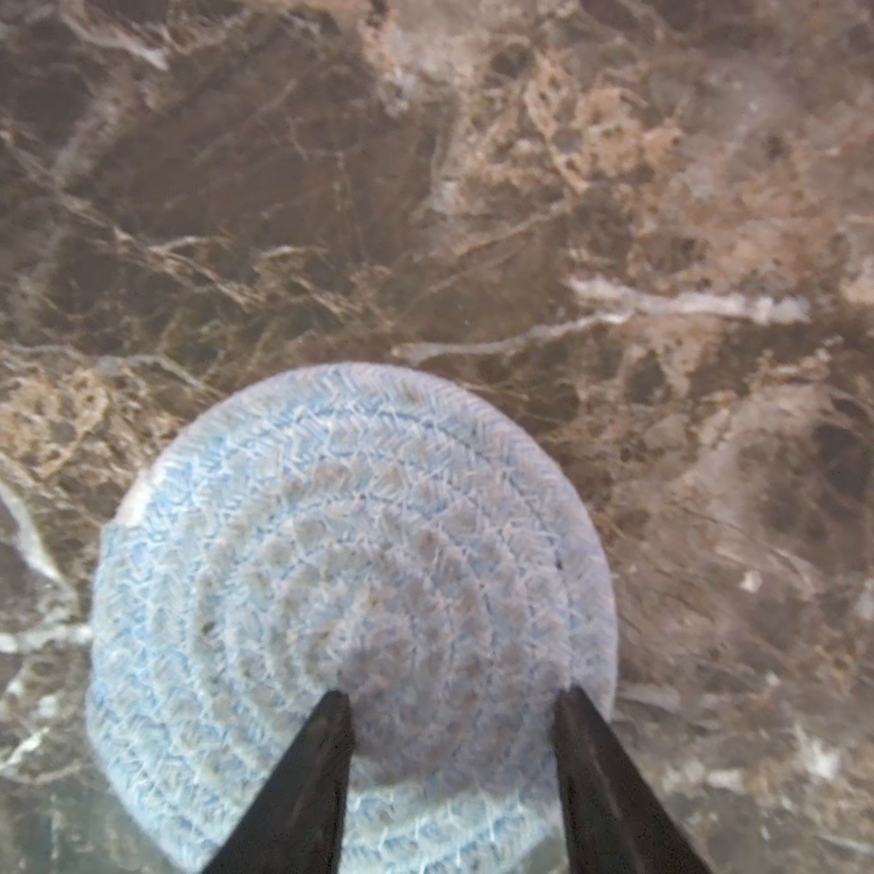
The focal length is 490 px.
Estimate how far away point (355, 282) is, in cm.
9.9
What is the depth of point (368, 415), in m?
0.10
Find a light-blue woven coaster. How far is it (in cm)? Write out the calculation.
Location: (355, 538)
Endpoints: (91, 615), (614, 622)
Size in the image = √((614 - 91)² + (622 - 615)²) = 523 px
True size ≈ 10.3 cm
Depth = focal length · true size / size in the image = 490 · 10.3 / 523 = 9.7 cm
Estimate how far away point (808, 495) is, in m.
0.10
